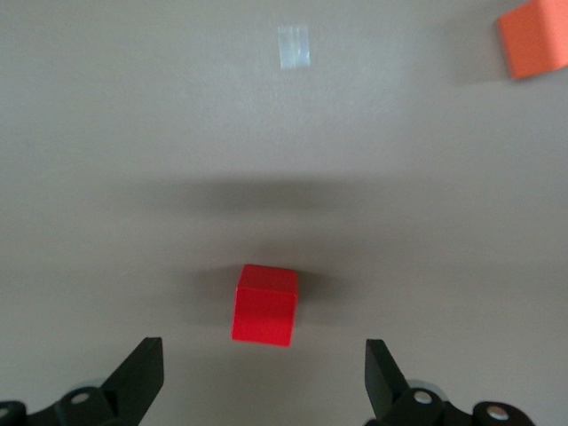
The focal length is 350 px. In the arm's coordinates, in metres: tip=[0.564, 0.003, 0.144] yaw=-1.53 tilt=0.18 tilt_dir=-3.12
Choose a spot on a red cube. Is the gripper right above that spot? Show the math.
Red cube: at (265, 304)
Where the gripper would land: (275, 242)
Gap right in the picture ≈ -0.008 m
Gap up in the picture ≈ -0.038 m
Picture right, in the arm's axes = (cos(yaw), sin(yaw)) = (cos(-1.53), sin(-1.53)) = (0.041, -0.999)
Picture up, in the arm's axes = (-sin(yaw), cos(yaw)) = (0.999, 0.041)
Move = gap right × picture right + gap up × picture up = -0.008 × (0.041, -0.999) + (-0.038) × (0.999, 0.041) = (-0.038, 0.006) m
Target = tip + move = (0.564, 0.003) + (-0.038, 0.006) = (0.526, 0.009) m
Distance to move = √((-0.038)² + 0.006²) = 0.038 m
Lined up (within 0.02 m)? 0.038 ≥ 0.02, so no
